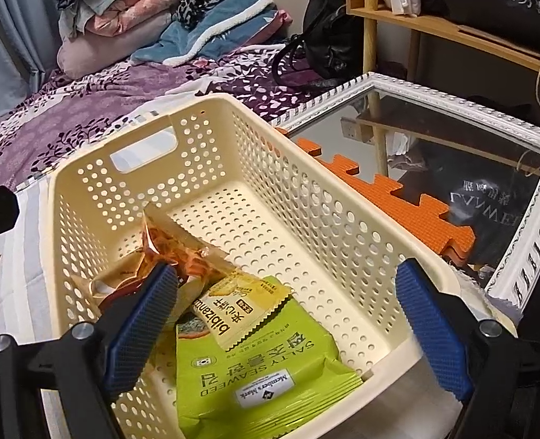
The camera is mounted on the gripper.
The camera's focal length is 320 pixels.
depth gap the spot at 163,35 vs the spot at 509,15	82.9 cm
depth gap the spot at 22,216 vs the spot at 451,174	7.3 cm
depth gap the spot at 349,26 vs the spot at 395,195	32.1 cm
the spot at 228,102–the spot at 349,26 distance	55.2 cm
est. distance the spot at 451,174 to the spot at 509,15	29.9 cm
est. distance the spot at 22,216 to the spot at 395,195	54.7 cm
the spot at 228,102 range from camera	28.9 cm
